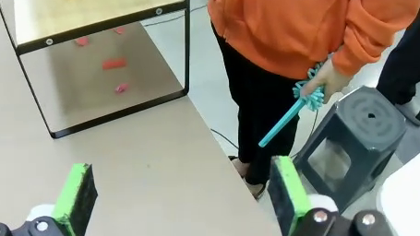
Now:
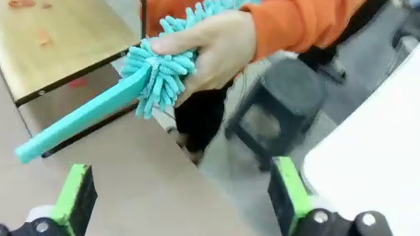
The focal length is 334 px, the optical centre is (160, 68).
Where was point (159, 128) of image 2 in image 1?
[200, 123]
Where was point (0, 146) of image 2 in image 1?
[9, 118]
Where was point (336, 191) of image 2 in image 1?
[417, 229]
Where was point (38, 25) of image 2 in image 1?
out of view
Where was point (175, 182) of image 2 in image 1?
[209, 192]
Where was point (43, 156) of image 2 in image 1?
[52, 135]
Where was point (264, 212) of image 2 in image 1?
out of view
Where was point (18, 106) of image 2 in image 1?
[17, 53]
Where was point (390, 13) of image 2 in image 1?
out of view
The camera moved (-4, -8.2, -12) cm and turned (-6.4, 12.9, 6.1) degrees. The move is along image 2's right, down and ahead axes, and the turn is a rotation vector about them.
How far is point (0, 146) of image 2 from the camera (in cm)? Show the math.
Match in image 1: (9, 118)
Lens distortion: too large to triangulate
Estimated depth ≈ 53.5 cm
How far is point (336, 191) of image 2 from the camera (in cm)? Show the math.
Match in image 1: (417, 229)
Lens distortion: too large to triangulate
Estimated depth ≈ 51.3 cm
